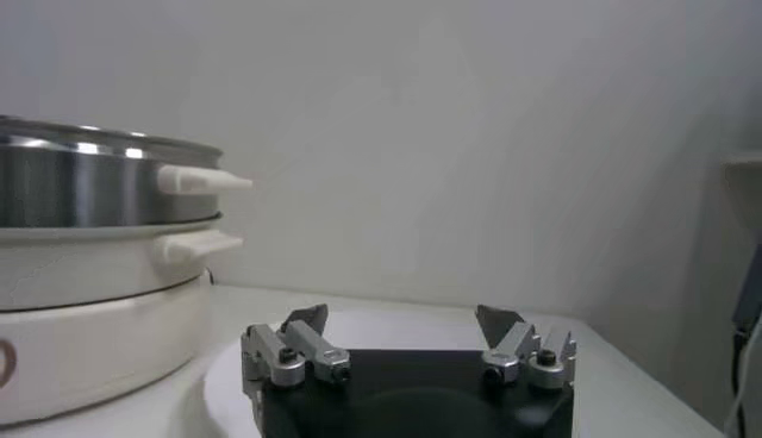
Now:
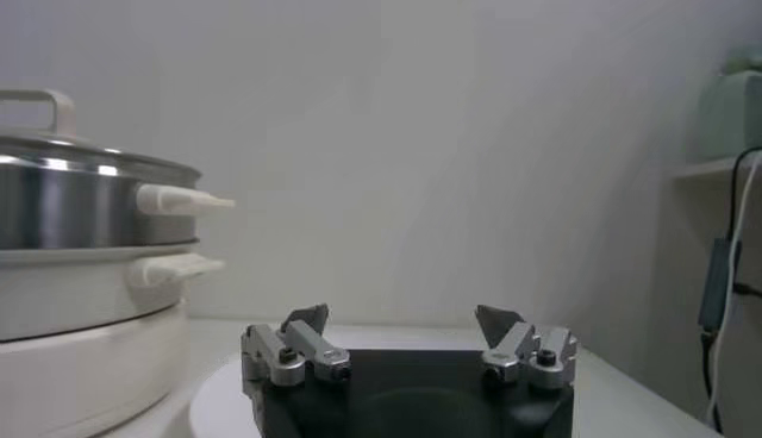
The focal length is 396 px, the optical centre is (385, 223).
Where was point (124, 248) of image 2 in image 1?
[146, 226]
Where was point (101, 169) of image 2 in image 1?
[128, 152]
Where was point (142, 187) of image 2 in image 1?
[162, 168]
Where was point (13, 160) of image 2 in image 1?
[45, 143]
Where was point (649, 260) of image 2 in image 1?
[684, 252]
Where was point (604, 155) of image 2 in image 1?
[644, 139]
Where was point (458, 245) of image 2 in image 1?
[481, 228]
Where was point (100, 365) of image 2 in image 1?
[126, 333]
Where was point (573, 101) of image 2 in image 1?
[615, 80]
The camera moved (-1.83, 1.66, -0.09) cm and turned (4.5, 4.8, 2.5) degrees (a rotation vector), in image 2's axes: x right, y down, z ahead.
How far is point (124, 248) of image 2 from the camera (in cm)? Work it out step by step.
Same point in image 1: (146, 226)
Lens distortion: small
Without the rotation = (146, 226) rotated by (-4.5, -4.8, -2.5) degrees = (98, 270)
Shift in x = 98 − 124 = -26 px
Pixels from centre = 98 − 385 = -287 px
Depth = (focal length × move right − pixels from centre × move ahead) ÷ shift = (396 × (-1.83) − (-287) × (-0.09)) ÷ (-26) = (-724.68 − 25.83) ÷ (-26) = -750.51 ÷ (-26) = 28.9 cm
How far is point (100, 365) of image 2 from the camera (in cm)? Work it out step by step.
Same point in image 1: (126, 333)
Lens distortion: small
Without the rotation = (126, 333) rotated by (-4.5, -4.8, -2.5) degrees = (74, 389)
Shift in x = 74 − 100 = -26 px
Pixels from centre = 74 − 385 = -311 px
Depth = (focal length × move right − pixels from centre × move ahead) ÷ shift = (396 × (-1.83) − (-311) × (-0.09)) ÷ (-26) = (-724.68 − 27.99) ÷ (-26) = -752.67 ÷ (-26) = 28.9 cm
